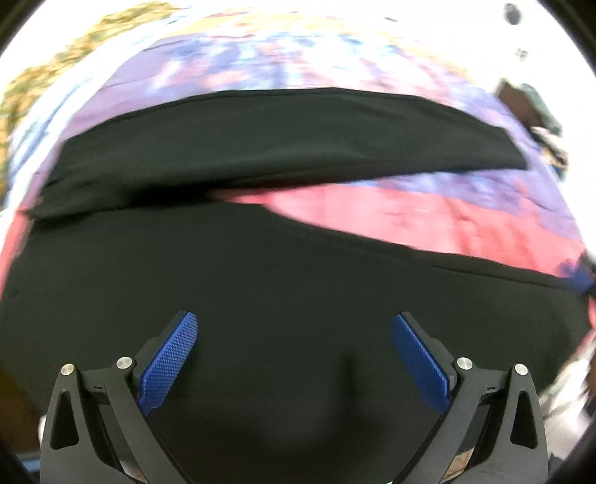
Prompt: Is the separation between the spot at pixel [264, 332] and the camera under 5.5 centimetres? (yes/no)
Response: no

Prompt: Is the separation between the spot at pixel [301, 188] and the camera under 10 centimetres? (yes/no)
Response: no

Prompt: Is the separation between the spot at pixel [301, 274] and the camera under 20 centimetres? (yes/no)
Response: yes

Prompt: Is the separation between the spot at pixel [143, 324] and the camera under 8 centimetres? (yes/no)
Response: no

